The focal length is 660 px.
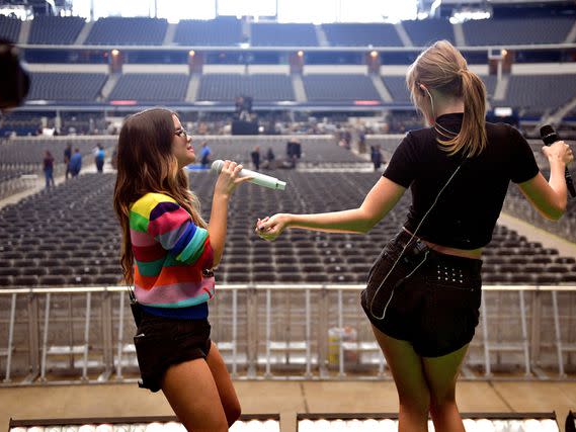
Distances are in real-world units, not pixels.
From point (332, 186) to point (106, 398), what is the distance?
1431cm

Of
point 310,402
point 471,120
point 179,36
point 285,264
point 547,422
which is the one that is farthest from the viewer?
point 179,36

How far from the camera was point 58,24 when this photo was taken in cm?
5401

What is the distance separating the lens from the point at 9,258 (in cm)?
954

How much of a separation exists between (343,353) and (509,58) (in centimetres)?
5184

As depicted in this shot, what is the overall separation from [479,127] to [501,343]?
4.88 metres

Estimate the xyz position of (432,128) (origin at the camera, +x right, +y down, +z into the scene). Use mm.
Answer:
(461, -277, 2093)

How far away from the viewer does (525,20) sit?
182 ft

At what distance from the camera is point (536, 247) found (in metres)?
10.4

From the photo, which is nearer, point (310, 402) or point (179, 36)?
point (310, 402)

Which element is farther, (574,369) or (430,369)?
(574,369)

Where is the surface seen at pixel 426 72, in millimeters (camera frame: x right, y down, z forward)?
(446, -462, 2117)

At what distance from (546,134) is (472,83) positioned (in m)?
0.55

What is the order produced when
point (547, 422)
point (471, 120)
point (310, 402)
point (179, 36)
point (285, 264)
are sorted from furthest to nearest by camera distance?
point (179, 36), point (285, 264), point (310, 402), point (547, 422), point (471, 120)

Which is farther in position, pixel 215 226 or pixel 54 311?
pixel 54 311

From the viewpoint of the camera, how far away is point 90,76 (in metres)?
52.8

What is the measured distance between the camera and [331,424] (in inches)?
129

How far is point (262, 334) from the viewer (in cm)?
657

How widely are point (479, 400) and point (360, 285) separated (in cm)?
147

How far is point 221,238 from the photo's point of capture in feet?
7.17

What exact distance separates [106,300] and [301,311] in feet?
6.13

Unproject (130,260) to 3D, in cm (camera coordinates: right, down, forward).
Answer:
(-57, 16, 236)

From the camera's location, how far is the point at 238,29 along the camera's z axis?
57.5 meters
